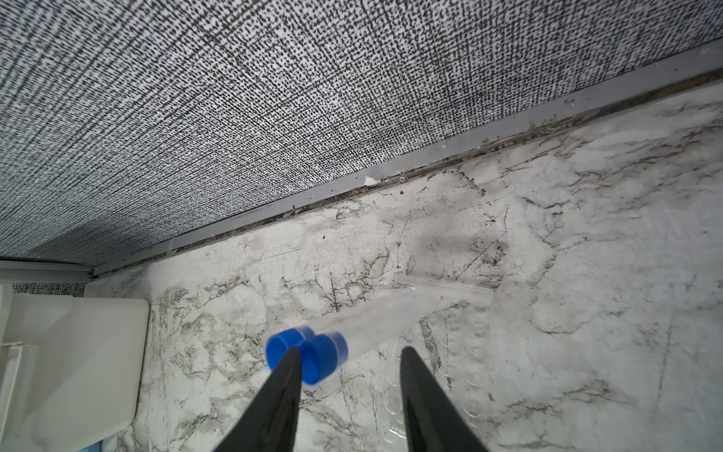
Depth-wise, the spot at pixel (135, 298) exceeds the spot at pixel (515, 362) by 25.1 centimetres.
Checking the spot at pixel (272, 400) against the spot at pixel (81, 171), the one with less depth is the spot at pixel (272, 400).
The distance between the lens and the spot at pixel (505, 69) is 20.6 centimetres.
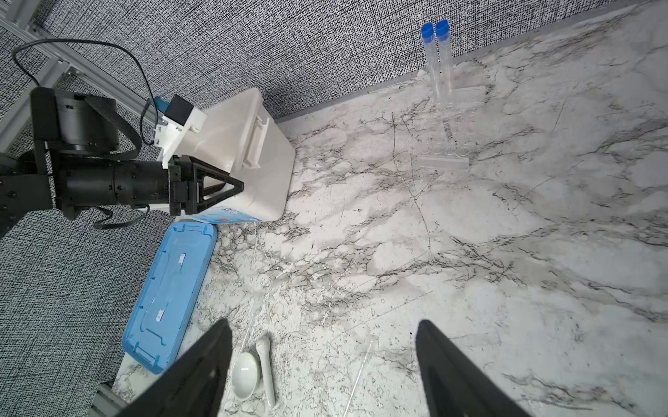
Checking the spot at pixel (73, 244) against the spot at pixel (287, 321), the one with less depth is the spot at pixel (287, 321).
The distance between the lens and the spot at pixel (557, 216) is 29.9 centimetres.
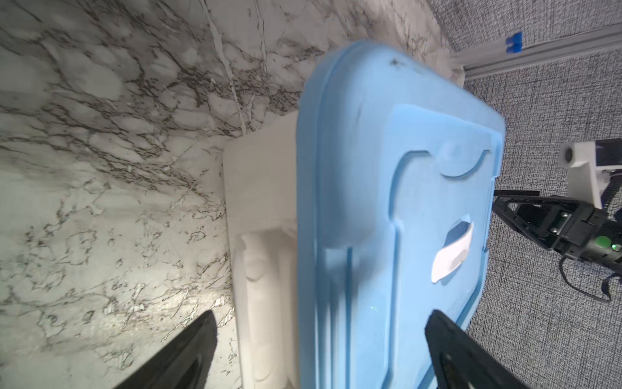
Checking the spot at pixel (374, 360) against the spot at pixel (419, 285), the one with less depth is the spot at pixel (374, 360).
The distance between the lens and the spot at pixel (464, 293) is 24.7 centimetres.
